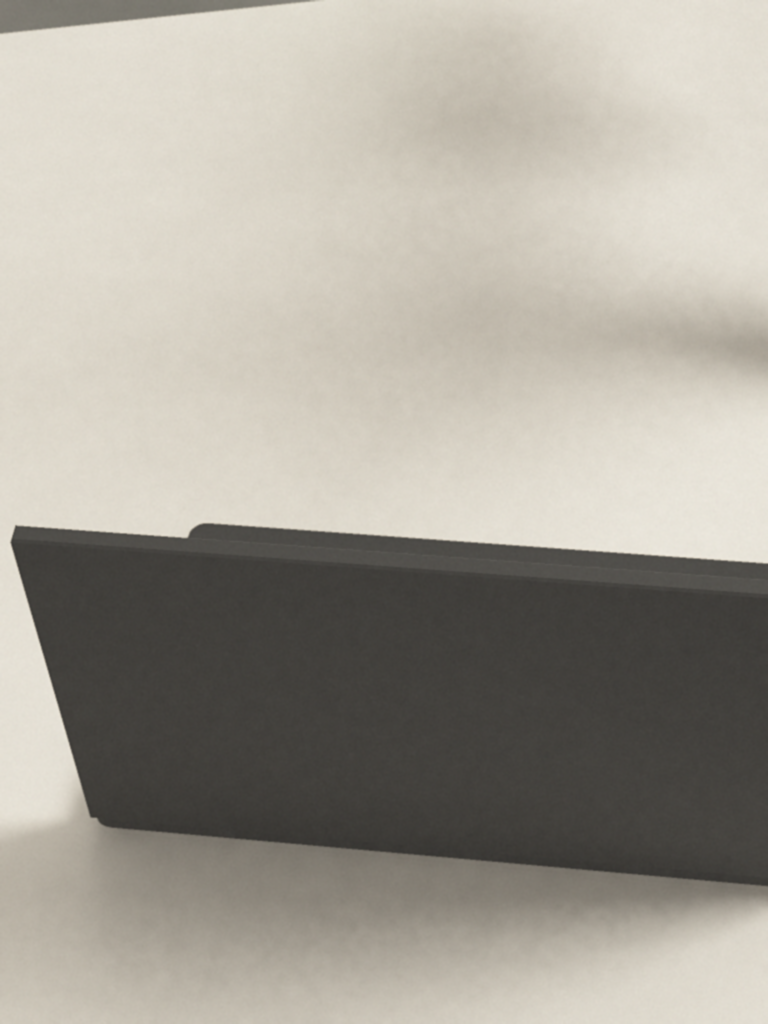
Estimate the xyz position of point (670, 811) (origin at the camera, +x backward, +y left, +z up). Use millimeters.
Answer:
(-887, -114, -119)

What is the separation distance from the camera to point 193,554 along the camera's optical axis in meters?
0.80

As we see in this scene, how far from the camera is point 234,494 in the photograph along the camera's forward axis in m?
1.16

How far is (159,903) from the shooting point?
3.023 feet

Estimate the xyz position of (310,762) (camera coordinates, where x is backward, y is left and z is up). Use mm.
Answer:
(-894, 30, -101)

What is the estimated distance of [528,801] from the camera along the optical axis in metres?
0.90

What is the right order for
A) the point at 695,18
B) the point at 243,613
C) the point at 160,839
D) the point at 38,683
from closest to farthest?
1. the point at 243,613
2. the point at 160,839
3. the point at 38,683
4. the point at 695,18

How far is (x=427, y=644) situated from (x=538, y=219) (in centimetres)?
62.2

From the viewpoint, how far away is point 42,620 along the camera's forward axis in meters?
0.84

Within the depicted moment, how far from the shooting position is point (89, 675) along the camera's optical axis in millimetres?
866

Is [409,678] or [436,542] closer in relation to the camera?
[409,678]

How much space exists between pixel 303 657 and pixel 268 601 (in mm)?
35

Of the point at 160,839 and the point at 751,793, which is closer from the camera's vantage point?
the point at 751,793

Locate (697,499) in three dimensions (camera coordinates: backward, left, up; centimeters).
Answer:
(-114.7, -16.2, 0.6)

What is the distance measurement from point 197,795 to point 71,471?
29.9 cm

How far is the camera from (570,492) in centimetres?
115.4

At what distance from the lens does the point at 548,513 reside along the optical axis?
3.737 feet

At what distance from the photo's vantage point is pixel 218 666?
849mm

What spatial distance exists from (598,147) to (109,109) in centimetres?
33.7

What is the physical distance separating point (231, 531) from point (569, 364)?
249 millimetres

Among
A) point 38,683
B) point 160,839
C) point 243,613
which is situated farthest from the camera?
point 38,683

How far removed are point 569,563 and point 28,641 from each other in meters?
0.26
